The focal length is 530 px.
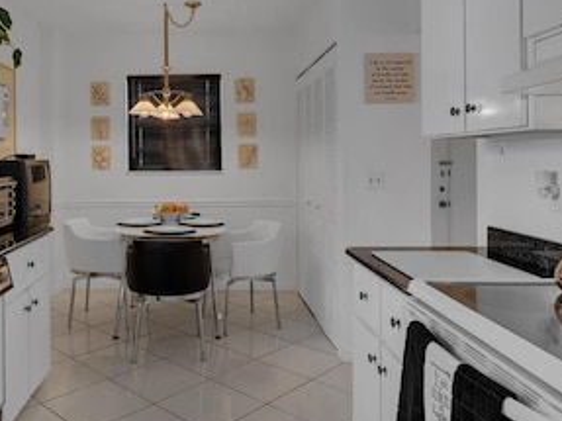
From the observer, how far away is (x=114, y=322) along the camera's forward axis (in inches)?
166

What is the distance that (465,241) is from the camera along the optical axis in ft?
13.1

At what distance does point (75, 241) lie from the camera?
3786 mm

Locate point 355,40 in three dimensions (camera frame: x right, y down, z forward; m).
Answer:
(0.46, -1.12, 3.48)

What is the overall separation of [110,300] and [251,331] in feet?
4.98

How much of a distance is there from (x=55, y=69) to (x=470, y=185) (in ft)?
12.3

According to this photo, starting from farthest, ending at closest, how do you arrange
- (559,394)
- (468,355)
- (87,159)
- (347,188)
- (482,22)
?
(87,159) > (347,188) > (482,22) > (468,355) > (559,394)

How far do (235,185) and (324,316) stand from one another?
67.5 inches

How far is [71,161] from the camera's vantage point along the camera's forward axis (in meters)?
5.01

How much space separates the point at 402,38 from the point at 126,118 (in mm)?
2797

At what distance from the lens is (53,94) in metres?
4.78

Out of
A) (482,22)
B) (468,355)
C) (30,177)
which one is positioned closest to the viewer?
(468,355)

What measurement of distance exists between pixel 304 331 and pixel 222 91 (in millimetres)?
2436

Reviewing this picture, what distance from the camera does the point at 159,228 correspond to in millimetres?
3844

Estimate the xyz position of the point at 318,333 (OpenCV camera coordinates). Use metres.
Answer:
(0.24, 0.89, 4.14)

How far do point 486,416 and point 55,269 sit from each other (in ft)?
14.3

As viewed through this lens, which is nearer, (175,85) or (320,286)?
(320,286)

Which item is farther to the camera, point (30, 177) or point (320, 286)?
point (320, 286)

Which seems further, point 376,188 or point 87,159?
point 87,159

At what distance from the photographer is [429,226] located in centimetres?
366

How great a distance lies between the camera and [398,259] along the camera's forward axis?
2256 millimetres

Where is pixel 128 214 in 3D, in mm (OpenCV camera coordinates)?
(-1546, 33, 5173)

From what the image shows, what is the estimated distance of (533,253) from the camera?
2.21m
